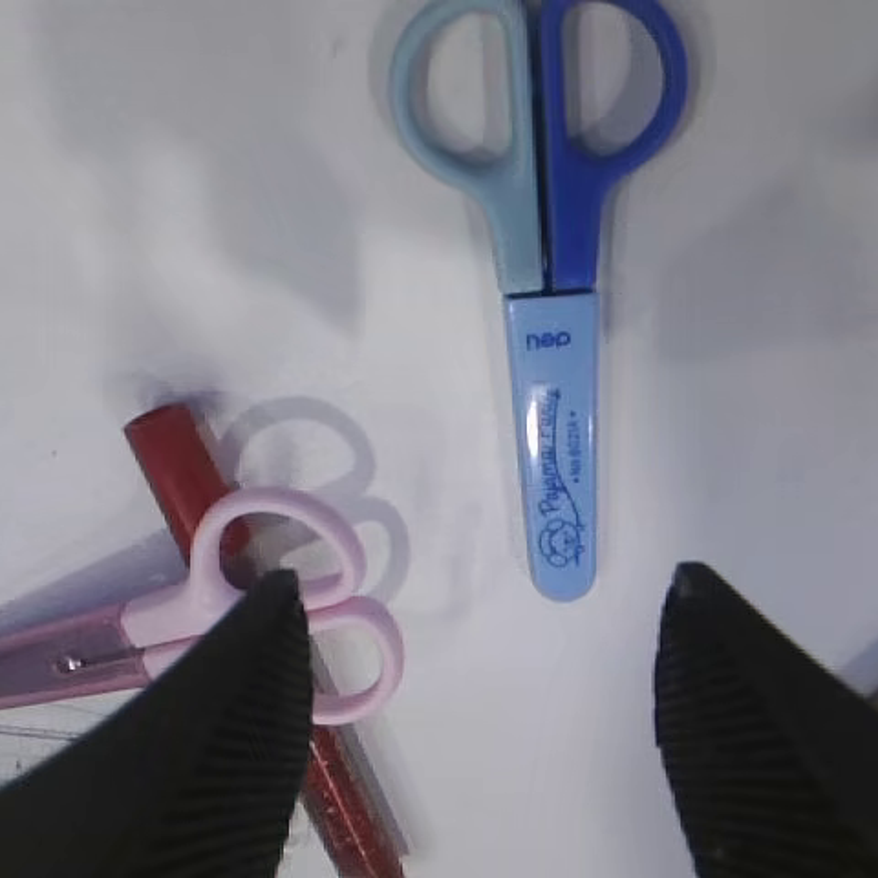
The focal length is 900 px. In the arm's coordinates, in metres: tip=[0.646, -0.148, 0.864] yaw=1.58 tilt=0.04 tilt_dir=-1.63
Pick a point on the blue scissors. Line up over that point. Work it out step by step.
Blue scissors: at (542, 192)
Going straight down, the gripper lands at: (485, 390)
Error right in the picture ≈ 0.009 m
Error up in the picture ≈ 0.041 m
Picture right, in the arm's axes = (cos(yaw), sin(yaw)) = (cos(1.58), sin(1.58)) = (-0.009, 1.000)
Picture up, in the arm's axes = (-sin(yaw), cos(yaw)) = (-1.000, -0.009)
Move = error right × picture right + error up × picture up = 0.009 × (-0.009, 1.000) + 0.041 × (-1.000, -0.009) = (-0.041, 0.009) m
Goal = tip + move = (0.646, -0.148) + (-0.041, 0.009) = (0.605, -0.139) m
Length of the move = √((-0.041)² + 0.009²) = 0.042 m
Lined up already (within 0.02 m)? 0.042 ≥ 0.02, so no
